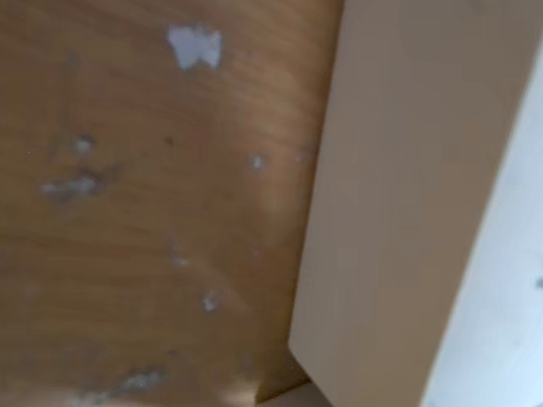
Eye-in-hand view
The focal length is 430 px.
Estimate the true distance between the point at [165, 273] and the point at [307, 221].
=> around 2.7 centimetres
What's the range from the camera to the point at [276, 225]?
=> around 8.0 centimetres
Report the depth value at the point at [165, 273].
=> around 7.3 centimetres
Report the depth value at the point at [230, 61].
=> around 6.6 centimetres
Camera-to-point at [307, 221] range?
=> around 8.3 centimetres
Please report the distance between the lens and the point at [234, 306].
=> around 8.2 centimetres
